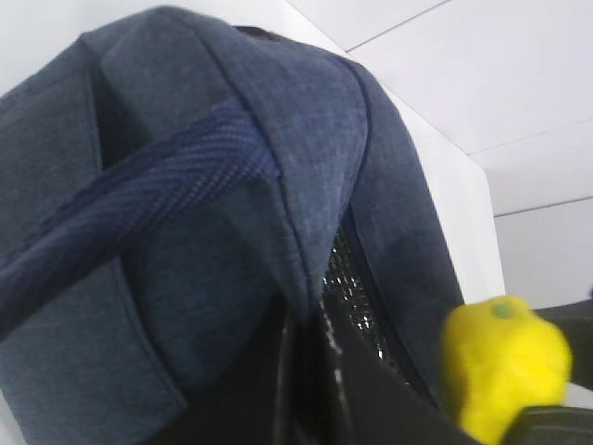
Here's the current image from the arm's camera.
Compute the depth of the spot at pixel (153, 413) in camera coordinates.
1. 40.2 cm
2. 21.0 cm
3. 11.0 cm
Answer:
3
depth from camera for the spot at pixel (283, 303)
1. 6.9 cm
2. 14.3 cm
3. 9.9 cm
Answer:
3
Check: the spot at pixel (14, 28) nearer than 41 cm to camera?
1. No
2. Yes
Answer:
2
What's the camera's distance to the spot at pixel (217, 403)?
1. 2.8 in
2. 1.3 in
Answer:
1
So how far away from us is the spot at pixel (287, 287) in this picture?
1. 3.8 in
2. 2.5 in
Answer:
1
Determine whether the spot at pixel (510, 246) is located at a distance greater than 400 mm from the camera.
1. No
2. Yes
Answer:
2
